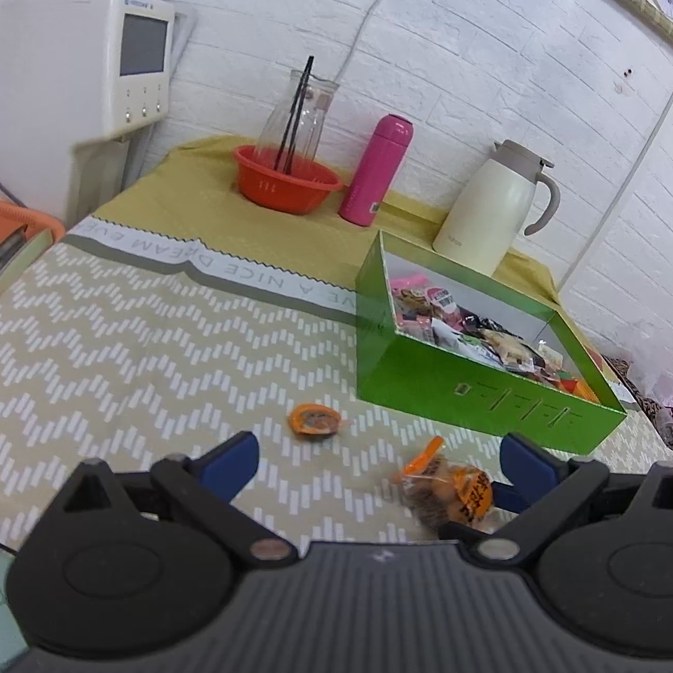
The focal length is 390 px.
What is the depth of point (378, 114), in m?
0.61
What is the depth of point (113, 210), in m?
0.34
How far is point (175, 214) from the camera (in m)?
0.40
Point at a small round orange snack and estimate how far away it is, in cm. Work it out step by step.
Pixel: (315, 420)
Opposite edges: (287, 418), (341, 422)
Span in the image = sqrt((341 - 287)**2 + (422 - 418)**2) = 54 px
Real span ~ 3.6 cm
Distance from the camera = focal length * real span / span in the image = 390 * 3.6 / 54 = 26.0 cm
